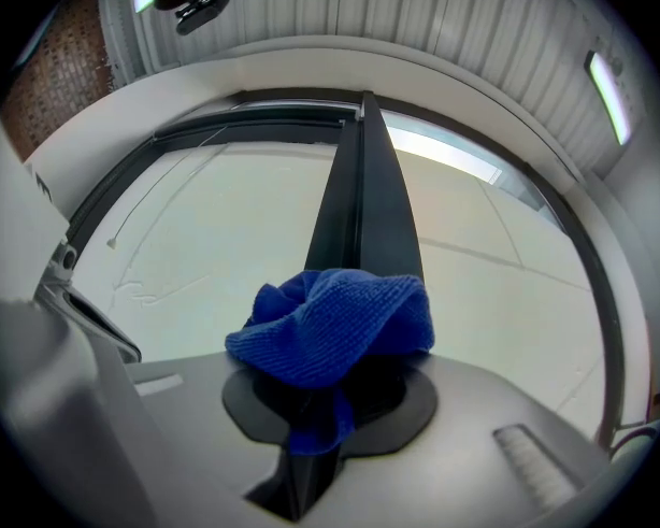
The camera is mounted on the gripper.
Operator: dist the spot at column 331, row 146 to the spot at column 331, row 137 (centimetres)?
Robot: 3.0 cm
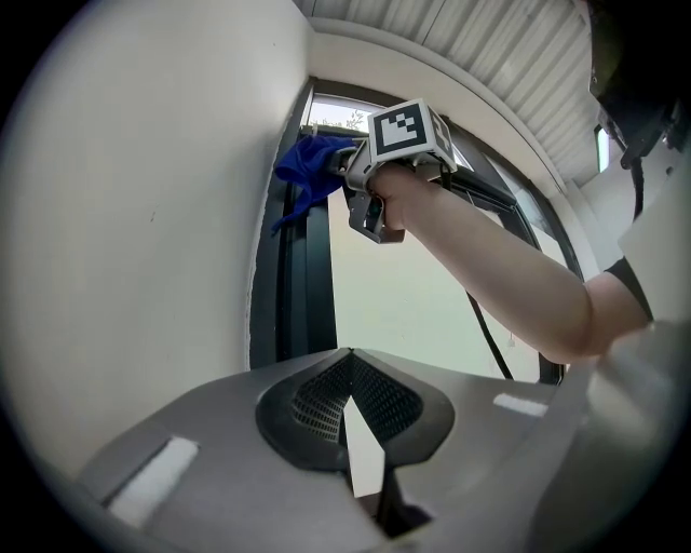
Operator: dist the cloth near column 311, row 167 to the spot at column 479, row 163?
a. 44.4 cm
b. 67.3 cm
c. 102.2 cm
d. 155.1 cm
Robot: c.
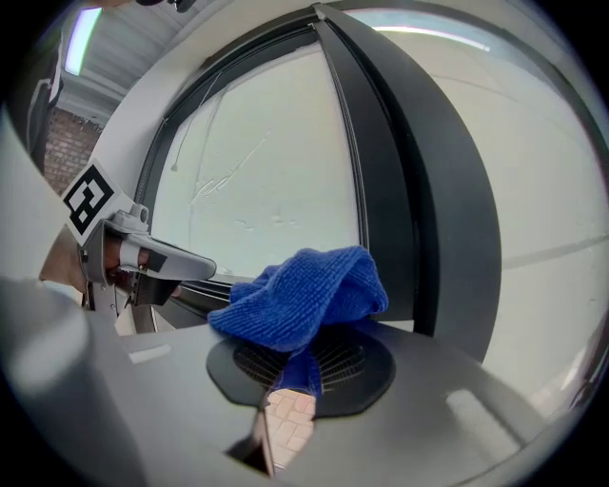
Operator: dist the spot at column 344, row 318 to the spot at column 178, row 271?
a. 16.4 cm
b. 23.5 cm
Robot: a.
